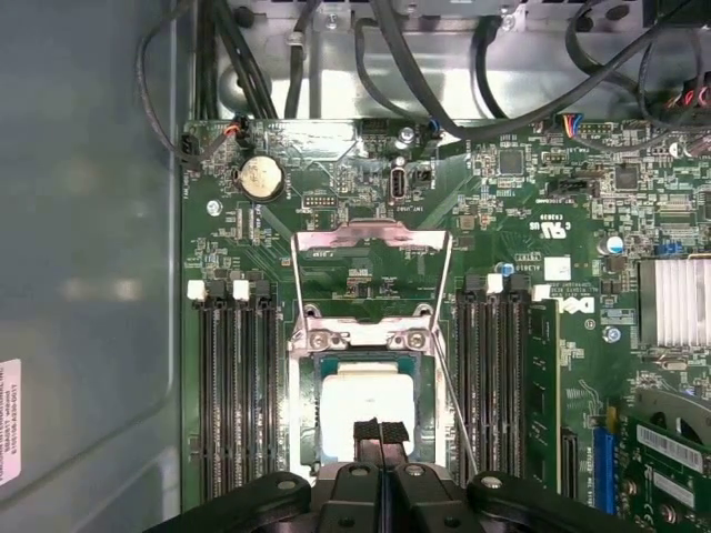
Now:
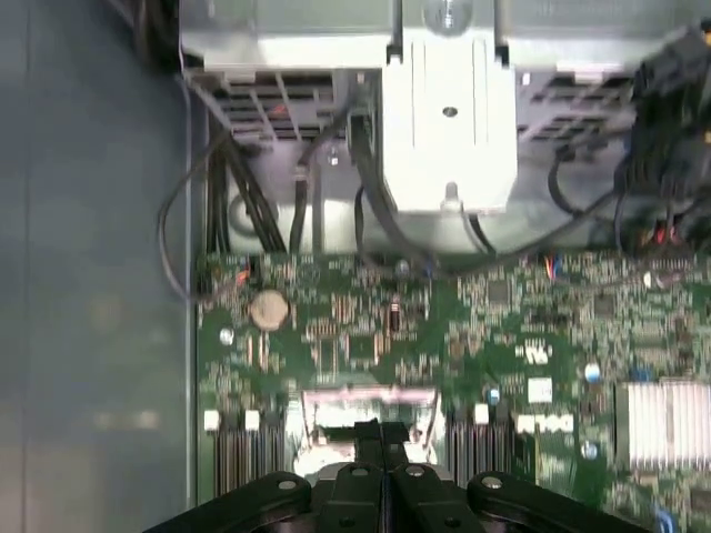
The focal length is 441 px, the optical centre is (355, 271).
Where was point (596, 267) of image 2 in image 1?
[617, 136]
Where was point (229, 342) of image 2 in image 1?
[217, 214]
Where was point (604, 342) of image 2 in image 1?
[627, 217]
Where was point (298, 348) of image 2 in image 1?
[292, 220]
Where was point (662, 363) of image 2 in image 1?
[690, 240]
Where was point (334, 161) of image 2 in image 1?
[333, 27]
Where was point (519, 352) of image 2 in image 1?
[534, 227]
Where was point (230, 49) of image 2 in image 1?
out of view
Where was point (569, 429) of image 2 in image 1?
[589, 311]
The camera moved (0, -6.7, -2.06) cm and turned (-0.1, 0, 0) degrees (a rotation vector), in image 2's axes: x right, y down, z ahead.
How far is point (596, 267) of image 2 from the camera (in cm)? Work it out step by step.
Match in image 1: (617, 136)
Lens distortion: small
Corrected for the turn = (617, 136) rotated by (0.1, 0, 0) degrees = (617, 135)
Shift in y = 135 - 267 = -132 px
Pixels from centre = 135 - 271 = -136 px
Depth = (focal length * move down - pixels from centre * move ahead) / shift = (441 * (-6.7) - (-136) * (-2.06)) / (-132) = (-2954.7 - 280.16) / (-132) = -3234.86 / (-132) = 24.5 cm
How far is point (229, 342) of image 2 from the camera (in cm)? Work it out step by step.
Match in image 1: (217, 214)
Lens distortion: small
Corrected for the turn = (217, 214) rotated by (0.1, 0, 0) degrees = (217, 213)
Shift in y = 213 - 342 = -129 px
Pixels from centre = 213 - 271 = -58 px
Depth = (focal length * move down - pixels from centre * move ahead) / shift = (441 * (-6.7) - (-58) * (-2.06)) / (-129) = (-2954.7 - 119.48) / (-129) = -3074.18 / (-129) = 23.8 cm
